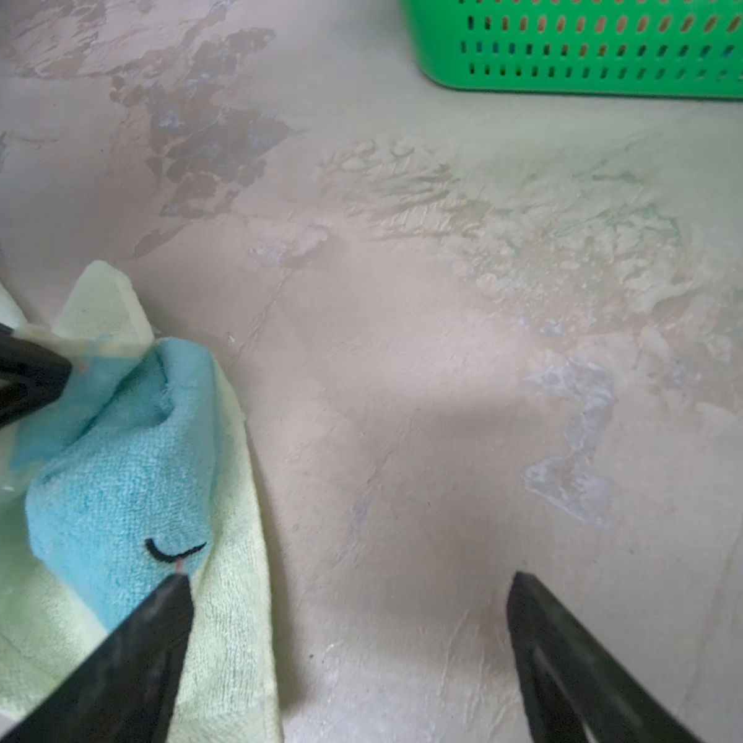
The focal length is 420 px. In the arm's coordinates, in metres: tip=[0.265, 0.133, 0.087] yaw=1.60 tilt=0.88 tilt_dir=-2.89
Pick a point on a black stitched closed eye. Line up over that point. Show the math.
Black stitched closed eye: at (174, 551)
Where the gripper would land: (395, 580)
Offset right in the image: about -0.079 m
Offset up in the image: about 0.010 m
Image right, in the arm's axes = (cos(yaw), sin(yaw)) = (cos(1.60), sin(1.60)) = (-0.029, 1.000)
Image up, in the arm's axes = (-sin(yaw), cos(yaw)) = (-1.000, -0.029)
Move = offset right * image right + offset up * image up = -0.079 * (-0.029, 1.000) + 0.010 * (-1.000, -0.029) = (-0.008, -0.079) m
Target = tip + move = (0.265, 0.133) + (-0.008, -0.079) = (0.257, 0.054) m
Distance to move = sqrt((-0.008)^2 + (-0.079)^2) = 0.079 m
Already lined up (within 0.02 m)? 0.079 >= 0.02, so no
